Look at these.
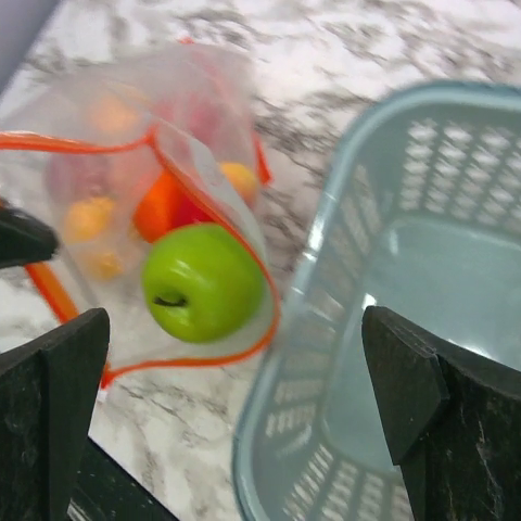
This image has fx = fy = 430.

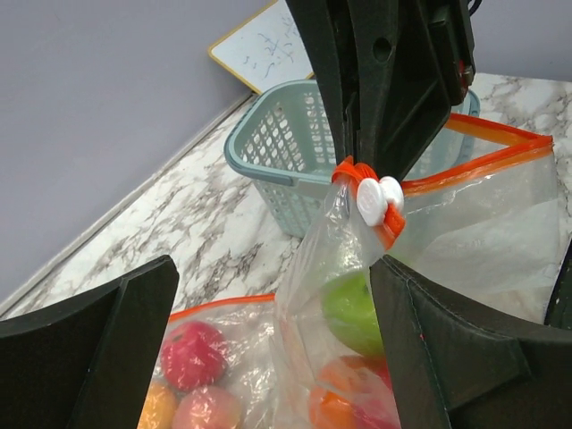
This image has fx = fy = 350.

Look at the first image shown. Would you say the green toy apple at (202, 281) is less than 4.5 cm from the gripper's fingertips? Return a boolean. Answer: false
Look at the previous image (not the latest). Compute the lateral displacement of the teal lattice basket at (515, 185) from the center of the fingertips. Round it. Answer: 20 cm to the right to line up with the teal lattice basket at (515, 185).
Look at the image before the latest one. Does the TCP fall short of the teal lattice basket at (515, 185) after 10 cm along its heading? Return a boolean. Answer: true
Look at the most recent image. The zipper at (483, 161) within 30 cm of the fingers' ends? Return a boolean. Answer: true
